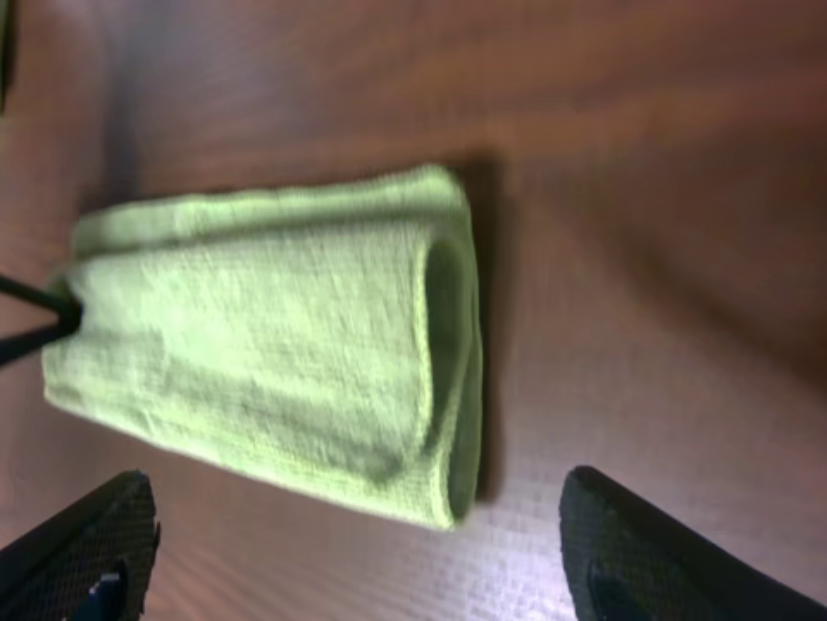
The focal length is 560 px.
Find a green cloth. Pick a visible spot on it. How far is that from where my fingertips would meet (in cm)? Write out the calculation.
Where the fingertips would meet: pixel (348, 513), depth ≈ 9.5 cm
Green cloth: pixel (273, 352), depth ≈ 20.7 cm
Ahead = object depth − fingertip depth = 20.7 − 9.5 = 11.2 cm
Right of the fingertips ≈ -2.8 cm
Down from the fingertips ≈ -1.8 cm
Total distance = √(ahead² + right² + down²) = √(11.2² + (-2.8)² + (-1.8)²) = 11.7 cm
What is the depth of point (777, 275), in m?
0.12
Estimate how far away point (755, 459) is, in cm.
12.1
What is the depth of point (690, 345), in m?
0.13
